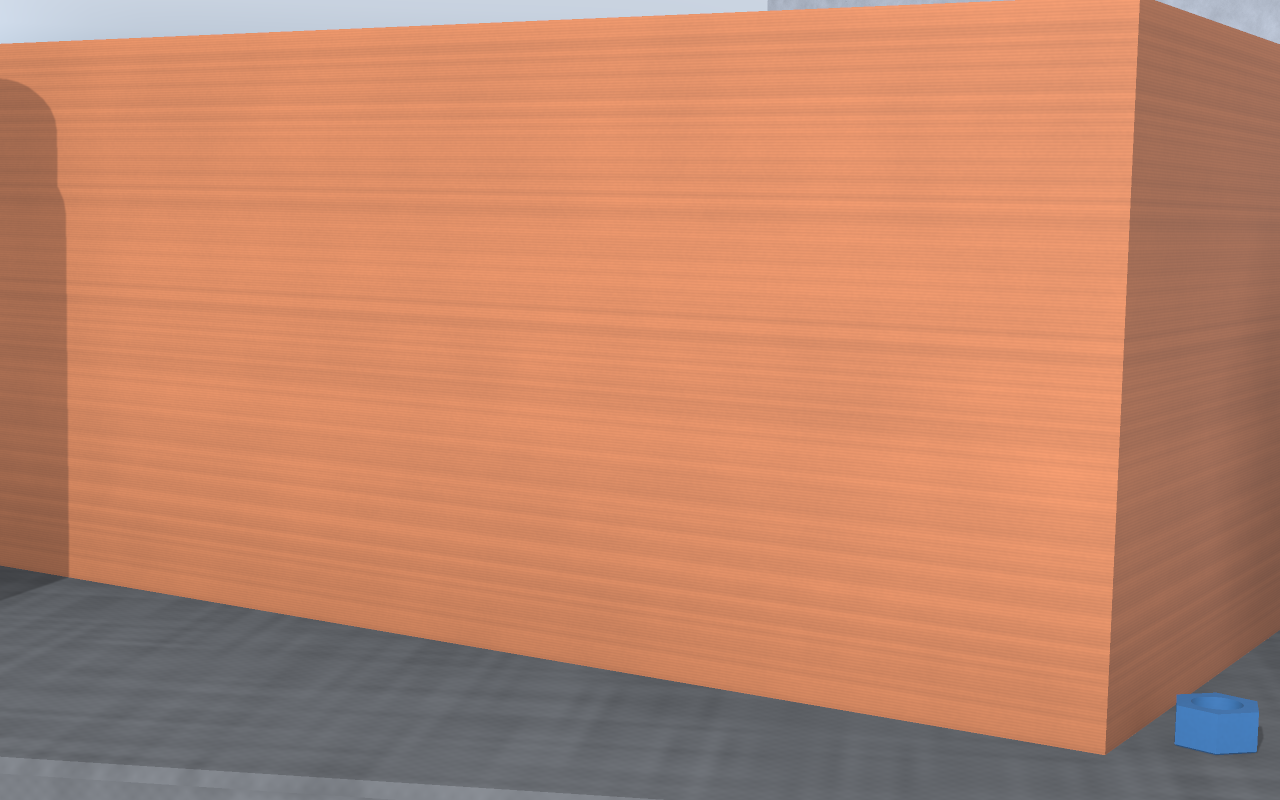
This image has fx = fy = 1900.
Relative to the camera, the nut at (1216,723) sits at a depth of 30.5 centimeters.
Checking the spot at (1263,566) against the spot at (977,354), the one with less depth is the spot at (977,354).
Taking depth into account, the spot at (621,26) and the nut at (1216,723) are 15.8 centimeters apart.
Between the spot at (73,259) and the spot at (621,26), the nearer to the camera turns out to be the spot at (621,26).
The distance between the lens and the spot at (1136,762) is 30.1 centimeters.
